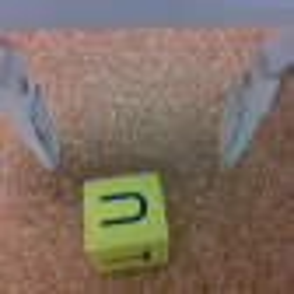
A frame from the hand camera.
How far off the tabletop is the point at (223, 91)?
Around 0.0 centimeters.
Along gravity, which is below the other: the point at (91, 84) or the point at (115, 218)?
The point at (91, 84).
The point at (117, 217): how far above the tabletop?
Around 3.4 centimeters.
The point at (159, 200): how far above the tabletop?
Around 3.4 centimeters.
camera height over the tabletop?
Around 18.1 centimeters.
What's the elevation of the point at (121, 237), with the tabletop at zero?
Around 3.4 centimeters.
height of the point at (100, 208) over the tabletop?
Around 3.4 centimeters.
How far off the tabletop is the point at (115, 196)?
Around 3.4 centimeters.
